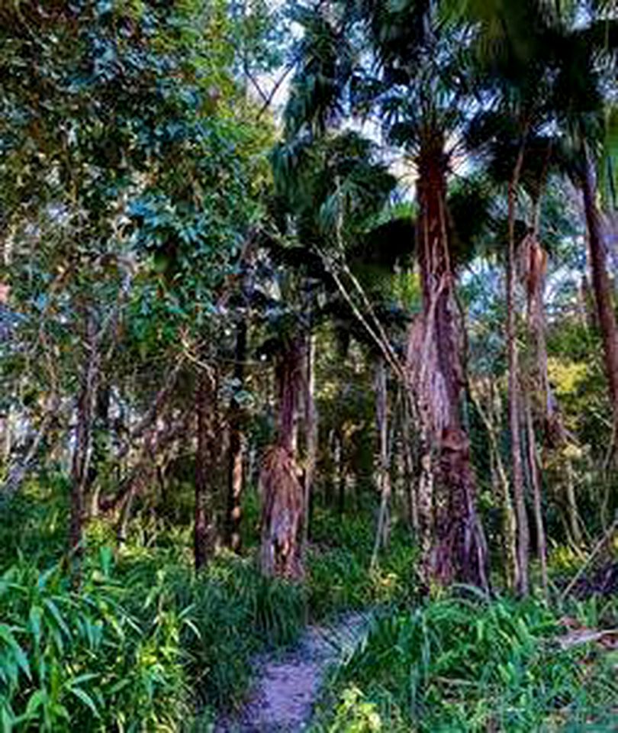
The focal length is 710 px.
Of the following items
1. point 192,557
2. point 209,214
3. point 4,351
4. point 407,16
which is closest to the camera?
point 209,214

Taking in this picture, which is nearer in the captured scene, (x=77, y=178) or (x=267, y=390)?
(x=77, y=178)

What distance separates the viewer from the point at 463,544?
19.7ft

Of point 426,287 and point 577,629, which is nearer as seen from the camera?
point 577,629

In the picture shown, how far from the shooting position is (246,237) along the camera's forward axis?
7844 millimetres

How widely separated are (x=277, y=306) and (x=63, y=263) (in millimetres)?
4777

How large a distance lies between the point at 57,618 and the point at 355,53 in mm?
5907

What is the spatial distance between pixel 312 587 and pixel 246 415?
264 centimetres

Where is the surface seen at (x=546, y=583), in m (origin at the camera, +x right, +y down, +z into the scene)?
(1.97, 1.80, 5.87)

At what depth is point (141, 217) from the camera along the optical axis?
362 centimetres

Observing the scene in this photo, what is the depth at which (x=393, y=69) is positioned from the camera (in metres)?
6.79

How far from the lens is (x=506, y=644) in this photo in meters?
4.18

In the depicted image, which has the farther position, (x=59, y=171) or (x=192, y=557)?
(x=192, y=557)

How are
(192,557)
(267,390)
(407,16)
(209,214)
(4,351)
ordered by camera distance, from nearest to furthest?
(209,214), (4,351), (407,16), (192,557), (267,390)

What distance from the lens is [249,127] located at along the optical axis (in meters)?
6.38

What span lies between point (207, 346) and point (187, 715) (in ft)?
15.3

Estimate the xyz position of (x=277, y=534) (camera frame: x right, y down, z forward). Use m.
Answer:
(-0.39, 2.07, 8.77)

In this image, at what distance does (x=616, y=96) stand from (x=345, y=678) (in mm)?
5378

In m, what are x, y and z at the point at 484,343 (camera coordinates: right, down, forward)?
(3.36, -0.44, 13.53)

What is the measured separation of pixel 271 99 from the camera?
376 inches

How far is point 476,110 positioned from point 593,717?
5421 millimetres

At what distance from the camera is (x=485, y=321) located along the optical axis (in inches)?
530

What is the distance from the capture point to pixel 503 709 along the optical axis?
3.53m
